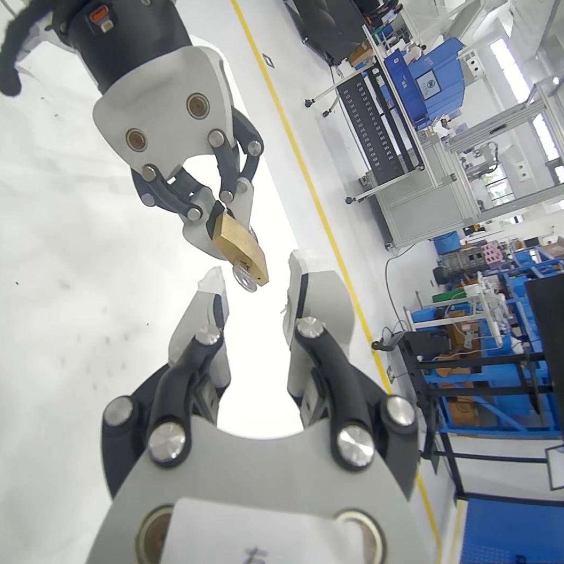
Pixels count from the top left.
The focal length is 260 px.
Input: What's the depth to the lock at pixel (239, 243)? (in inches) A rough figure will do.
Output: Roughly 6 inches
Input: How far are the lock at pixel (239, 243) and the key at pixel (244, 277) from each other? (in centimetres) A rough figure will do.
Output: Roughly 3 centimetres
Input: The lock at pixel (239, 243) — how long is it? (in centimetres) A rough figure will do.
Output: Roughly 5 centimetres
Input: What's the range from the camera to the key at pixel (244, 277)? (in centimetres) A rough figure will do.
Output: Roughly 18 centimetres
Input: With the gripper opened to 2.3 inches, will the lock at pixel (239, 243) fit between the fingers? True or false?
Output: True
